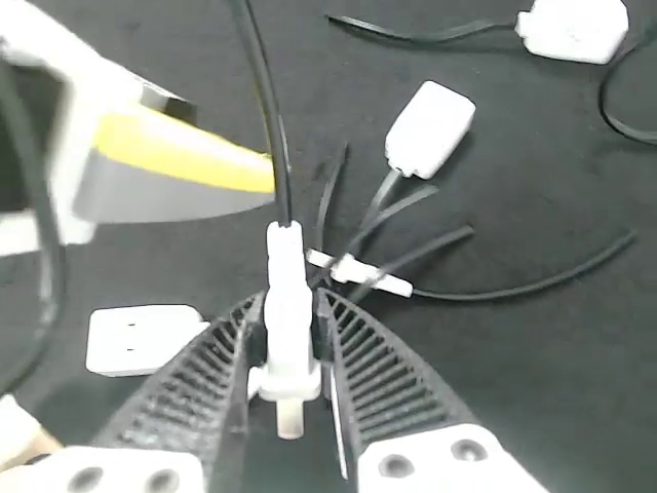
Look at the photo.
**Estimate the camera's range to the slim white plug at 288,343.**
approximately 123 mm

**Estimate the camera's range to the spot at pixel 202,209.**
approximately 115 mm

**Estimate the camera's range to the spot at pixel 41,344.**
approximately 245 mm

**Estimate the camera's range to the spot at pixel 237,192.**
approximately 118 mm

**Estimate the camera's range to the spot at pixel 252,460.**
approximately 213 mm

**Estimate the camera's range to the spot at pixel 365,22.**
approximately 321 mm

**Between the slim white plug at 288,343 and the spot at pixel 523,331, how far is it?**
approximately 151 mm

**Need depth of the spot at pixel 523,331 from the camera.**
approximately 228 mm

